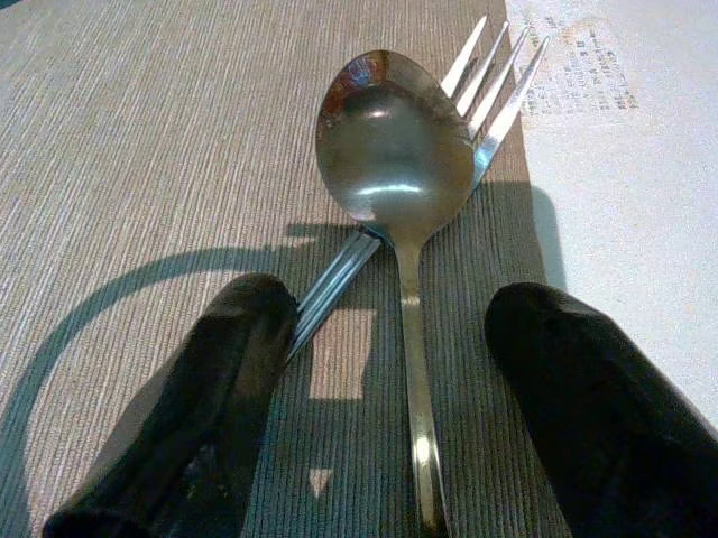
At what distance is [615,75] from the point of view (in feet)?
0.497

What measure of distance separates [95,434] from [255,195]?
6.9 centimetres

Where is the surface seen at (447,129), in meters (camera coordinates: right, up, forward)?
(0.024, 0.036, 0.119)

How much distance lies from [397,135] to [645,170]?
77 mm

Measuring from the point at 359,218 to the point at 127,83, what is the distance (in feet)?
0.326

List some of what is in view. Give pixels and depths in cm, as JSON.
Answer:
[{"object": "fork", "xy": [486, 105], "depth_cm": 14.1}, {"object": "steel spoon", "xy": [395, 156], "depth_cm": 11.3}]

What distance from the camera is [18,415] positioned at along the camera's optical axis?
0.100 m

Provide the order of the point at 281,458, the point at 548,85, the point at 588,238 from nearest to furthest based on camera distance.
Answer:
the point at 281,458
the point at 588,238
the point at 548,85

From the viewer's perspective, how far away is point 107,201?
127mm

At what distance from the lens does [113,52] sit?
160mm

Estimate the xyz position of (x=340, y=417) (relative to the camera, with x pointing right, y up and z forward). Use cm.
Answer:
(-0.3, -3.3, 9.8)

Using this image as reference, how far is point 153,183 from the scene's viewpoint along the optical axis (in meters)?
0.130

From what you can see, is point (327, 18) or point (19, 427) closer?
point (19, 427)

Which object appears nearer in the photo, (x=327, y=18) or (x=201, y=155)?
(x=201, y=155)

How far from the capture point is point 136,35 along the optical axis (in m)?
0.164

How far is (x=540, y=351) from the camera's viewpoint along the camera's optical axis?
8.2cm

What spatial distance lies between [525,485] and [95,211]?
0.418 ft

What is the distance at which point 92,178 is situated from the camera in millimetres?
132
